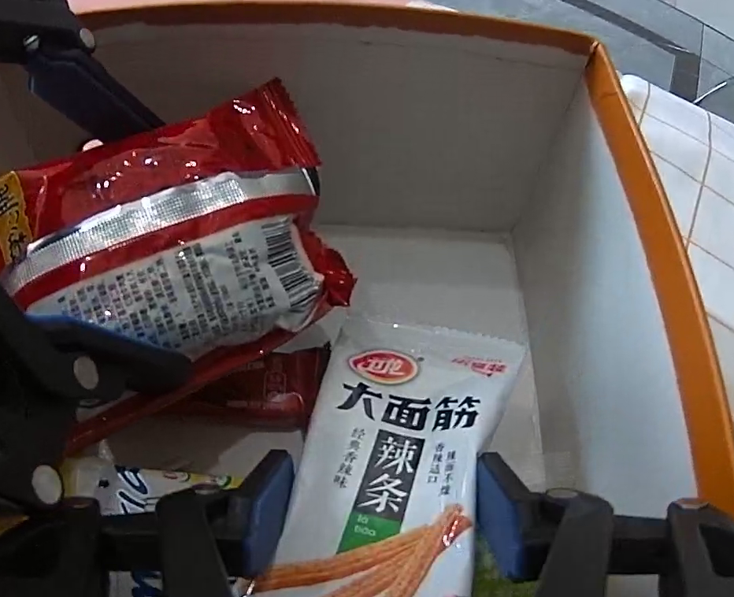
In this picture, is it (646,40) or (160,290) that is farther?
(646,40)

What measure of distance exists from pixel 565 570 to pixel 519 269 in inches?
7.57

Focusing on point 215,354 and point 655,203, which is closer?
point 655,203

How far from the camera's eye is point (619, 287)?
157 millimetres

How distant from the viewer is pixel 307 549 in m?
0.126

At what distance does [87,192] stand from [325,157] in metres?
0.100

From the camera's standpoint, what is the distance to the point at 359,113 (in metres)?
0.204

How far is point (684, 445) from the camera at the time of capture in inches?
4.70

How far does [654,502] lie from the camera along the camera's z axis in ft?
0.424

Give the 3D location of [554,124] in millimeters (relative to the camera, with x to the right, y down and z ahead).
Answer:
(69, -65, 203)

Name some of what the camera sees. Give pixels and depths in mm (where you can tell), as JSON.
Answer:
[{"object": "white spicy-strip packet", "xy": [395, 465], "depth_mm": 137}, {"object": "orange-rimmed white box", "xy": [647, 177], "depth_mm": 142}, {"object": "blue-white packet", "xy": [135, 489]}, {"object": "smaller red packet", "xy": [269, 387], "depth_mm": 194}]

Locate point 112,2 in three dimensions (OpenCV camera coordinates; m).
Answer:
(-0.179, -0.209, 0.348)

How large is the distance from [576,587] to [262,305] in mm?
110

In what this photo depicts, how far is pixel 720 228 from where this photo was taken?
0.945ft

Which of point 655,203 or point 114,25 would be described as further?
point 114,25

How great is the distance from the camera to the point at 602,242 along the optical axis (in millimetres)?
168

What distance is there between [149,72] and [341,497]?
5.90 inches

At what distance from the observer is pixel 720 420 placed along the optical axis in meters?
0.109
